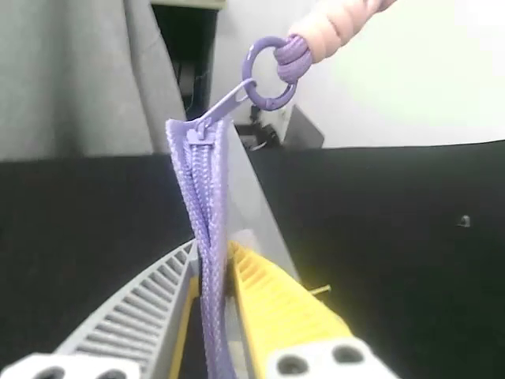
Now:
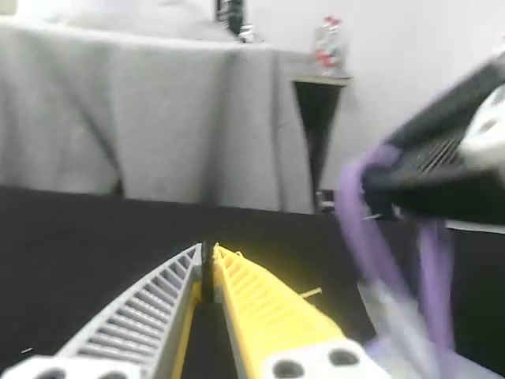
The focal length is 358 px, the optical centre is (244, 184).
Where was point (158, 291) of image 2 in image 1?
on the gripper
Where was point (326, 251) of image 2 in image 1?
hidden
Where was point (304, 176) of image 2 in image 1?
[178, 111]
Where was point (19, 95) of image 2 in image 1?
out of view
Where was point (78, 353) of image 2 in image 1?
on the gripper
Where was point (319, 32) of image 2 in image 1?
out of view
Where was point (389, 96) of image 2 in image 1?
[264, 20]
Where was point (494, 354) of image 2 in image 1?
[369, 263]
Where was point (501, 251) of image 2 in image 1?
[369, 164]
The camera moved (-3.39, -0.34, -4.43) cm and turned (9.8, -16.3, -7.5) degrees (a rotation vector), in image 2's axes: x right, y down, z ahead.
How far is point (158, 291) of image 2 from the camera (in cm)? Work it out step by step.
Same point in image 1: it moves with the camera, so can't triangulate
Depth ≈ 10.2 cm
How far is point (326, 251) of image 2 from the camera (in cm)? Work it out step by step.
Same point in image 1: hidden, so can't triangulate
Depth ≈ 46.9 cm
